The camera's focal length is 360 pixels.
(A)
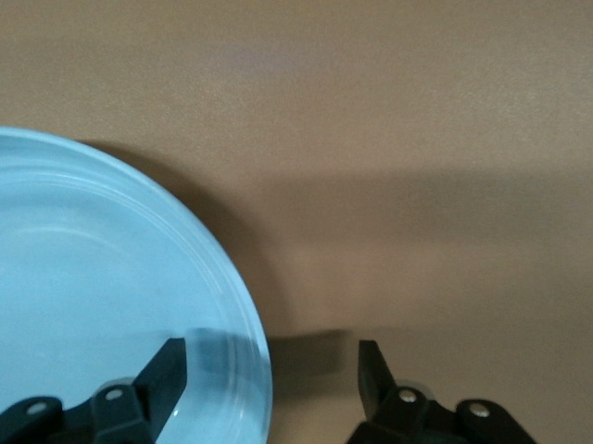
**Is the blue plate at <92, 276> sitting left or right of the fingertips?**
The blue plate at <92, 276> is positioned to the gripper's left.

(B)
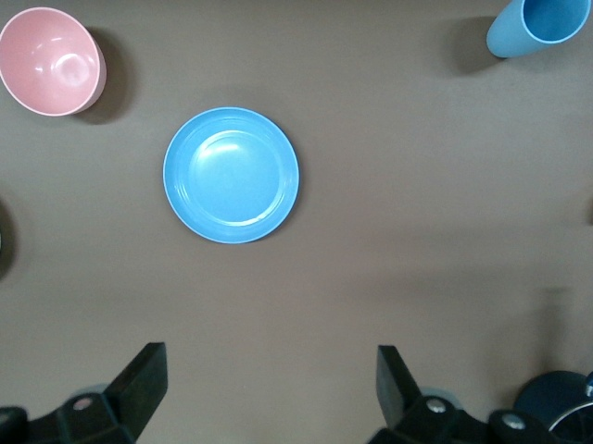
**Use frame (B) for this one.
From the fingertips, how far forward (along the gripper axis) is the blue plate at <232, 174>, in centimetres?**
Looking down the gripper's axis, the fingertips are behind the blue plate at <232, 174> by 39.1 centimeters.

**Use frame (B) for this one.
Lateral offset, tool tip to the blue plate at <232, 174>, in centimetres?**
Measured sideways from the fingers, the position of the blue plate at <232, 174> is 8.6 centimeters left.

